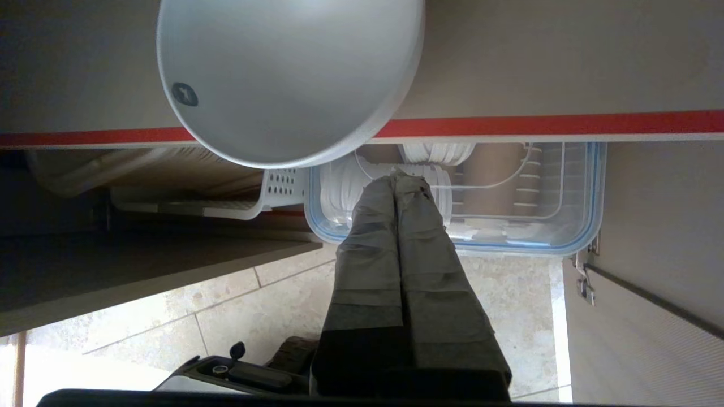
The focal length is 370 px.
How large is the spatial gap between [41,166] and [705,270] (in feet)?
1.946

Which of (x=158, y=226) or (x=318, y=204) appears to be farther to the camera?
(x=158, y=226)

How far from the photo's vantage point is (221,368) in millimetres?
564

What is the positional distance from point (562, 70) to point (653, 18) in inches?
1.65

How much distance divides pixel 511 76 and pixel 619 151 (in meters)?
0.231

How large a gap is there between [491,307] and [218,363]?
0.468m

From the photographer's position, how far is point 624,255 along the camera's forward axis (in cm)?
33.5

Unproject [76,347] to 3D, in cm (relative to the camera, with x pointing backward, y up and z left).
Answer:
(-91.2, -36.3, 72.9)

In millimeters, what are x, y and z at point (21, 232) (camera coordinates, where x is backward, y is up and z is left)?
(-553, -44, 526)

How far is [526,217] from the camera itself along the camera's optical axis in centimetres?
35.7

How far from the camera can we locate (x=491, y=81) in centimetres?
18.5

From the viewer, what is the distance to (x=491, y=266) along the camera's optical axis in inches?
25.49

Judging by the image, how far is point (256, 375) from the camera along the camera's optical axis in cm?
54.0

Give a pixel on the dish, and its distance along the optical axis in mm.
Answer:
(288, 74), 198 mm

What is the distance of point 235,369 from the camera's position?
1.809 feet

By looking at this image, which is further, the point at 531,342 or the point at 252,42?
the point at 531,342

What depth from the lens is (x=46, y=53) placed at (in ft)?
0.890

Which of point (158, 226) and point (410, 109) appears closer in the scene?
point (410, 109)
